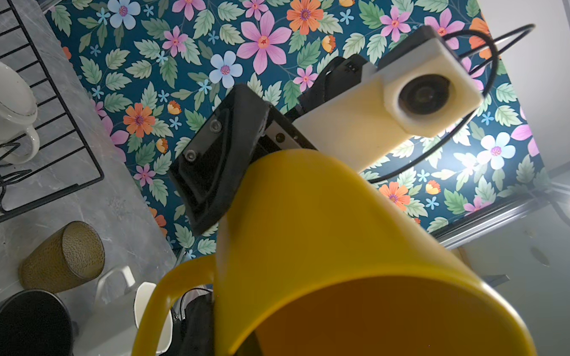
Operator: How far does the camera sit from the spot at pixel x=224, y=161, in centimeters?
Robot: I'd estimate 12cm.
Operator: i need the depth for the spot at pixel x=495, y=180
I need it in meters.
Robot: Roughly 0.87m.
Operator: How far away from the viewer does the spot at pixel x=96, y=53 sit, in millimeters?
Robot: I'd say 653mm.
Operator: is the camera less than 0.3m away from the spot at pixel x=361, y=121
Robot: yes
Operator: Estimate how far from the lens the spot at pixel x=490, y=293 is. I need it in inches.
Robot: I'd estimate 3in.
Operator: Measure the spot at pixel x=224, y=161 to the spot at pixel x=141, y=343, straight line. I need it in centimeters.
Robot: 7cm
